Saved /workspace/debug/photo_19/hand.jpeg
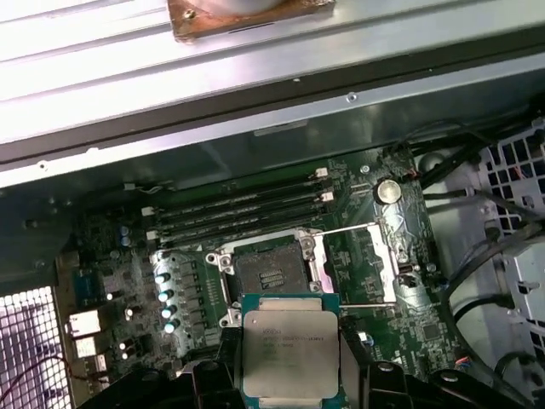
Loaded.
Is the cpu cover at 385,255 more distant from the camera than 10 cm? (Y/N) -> Y
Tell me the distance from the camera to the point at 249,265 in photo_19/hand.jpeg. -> Maybe 28.6 cm.
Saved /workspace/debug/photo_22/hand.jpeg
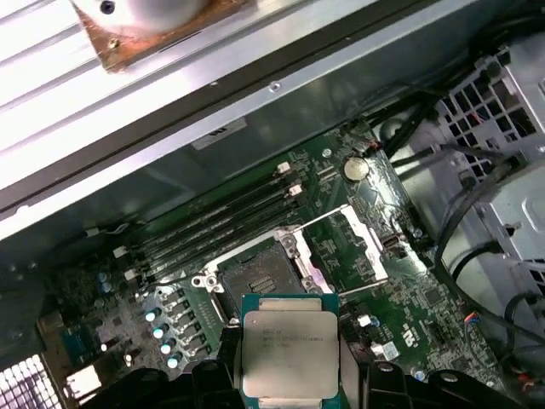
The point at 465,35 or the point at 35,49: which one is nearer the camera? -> It looks like the point at 465,35 is nearer.
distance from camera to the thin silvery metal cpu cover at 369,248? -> It's about 27.9 cm away.
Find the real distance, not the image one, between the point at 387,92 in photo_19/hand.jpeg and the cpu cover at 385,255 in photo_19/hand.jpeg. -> Around 13.3 cm, point to point.
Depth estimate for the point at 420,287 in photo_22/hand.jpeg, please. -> Its depth is about 27.8 cm.
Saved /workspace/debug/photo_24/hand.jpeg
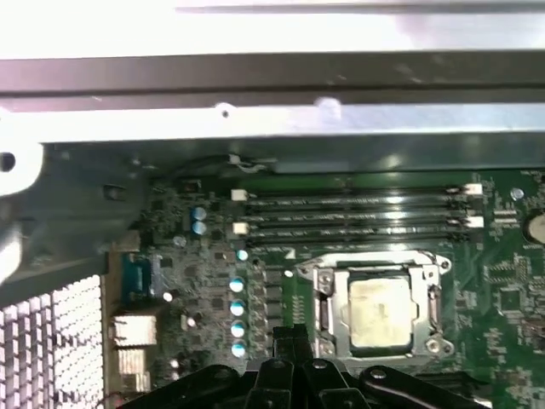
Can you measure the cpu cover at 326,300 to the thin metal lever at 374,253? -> About 4.5 cm.
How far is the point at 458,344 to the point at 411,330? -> They're about 3.8 cm apart.
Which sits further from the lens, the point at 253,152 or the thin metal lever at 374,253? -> The thin metal lever at 374,253 sits farther back.
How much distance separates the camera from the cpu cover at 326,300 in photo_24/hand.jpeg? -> Estimated at 21.8 cm.
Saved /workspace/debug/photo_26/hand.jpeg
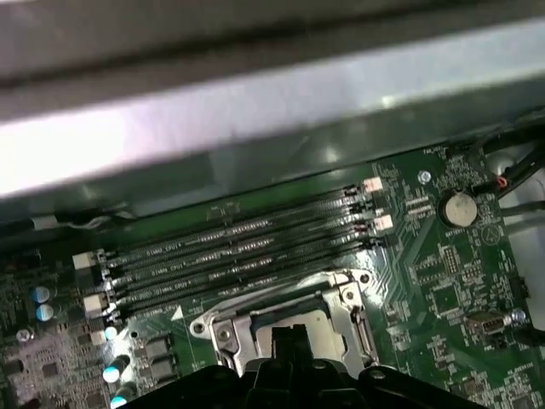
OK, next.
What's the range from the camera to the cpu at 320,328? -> About 17.7 cm.
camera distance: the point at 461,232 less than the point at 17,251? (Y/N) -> N
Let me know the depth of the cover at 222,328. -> Estimated at 17.3 cm.
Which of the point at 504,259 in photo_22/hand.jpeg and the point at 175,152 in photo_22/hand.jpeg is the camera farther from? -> The more distant is the point at 504,259 in photo_22/hand.jpeg.
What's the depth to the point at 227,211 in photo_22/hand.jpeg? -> The point at 227,211 in photo_22/hand.jpeg sits about 28.1 cm away.
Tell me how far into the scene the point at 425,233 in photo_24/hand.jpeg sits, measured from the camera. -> Approximately 22.3 cm.
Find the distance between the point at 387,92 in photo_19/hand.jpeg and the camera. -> About 14.4 cm from the camera.
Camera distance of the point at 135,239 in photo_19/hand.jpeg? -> It's about 29.2 cm away.
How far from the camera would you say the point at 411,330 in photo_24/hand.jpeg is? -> About 21.7 cm.
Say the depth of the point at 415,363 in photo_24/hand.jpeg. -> The point at 415,363 in photo_24/hand.jpeg sits about 22.2 cm away.
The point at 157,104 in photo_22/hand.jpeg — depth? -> Approximately 31.3 cm.
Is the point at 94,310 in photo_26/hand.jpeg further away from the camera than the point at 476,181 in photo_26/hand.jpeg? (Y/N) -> N
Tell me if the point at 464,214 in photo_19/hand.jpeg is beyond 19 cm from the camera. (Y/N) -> Y
